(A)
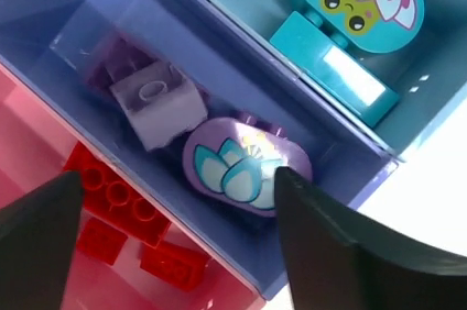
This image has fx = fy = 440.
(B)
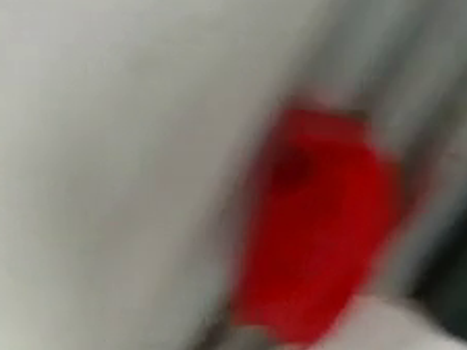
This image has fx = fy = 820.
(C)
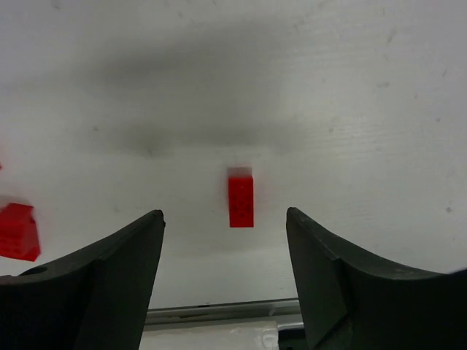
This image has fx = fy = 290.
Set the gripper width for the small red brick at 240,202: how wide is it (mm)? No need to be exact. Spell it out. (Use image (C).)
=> sixteen millimetres
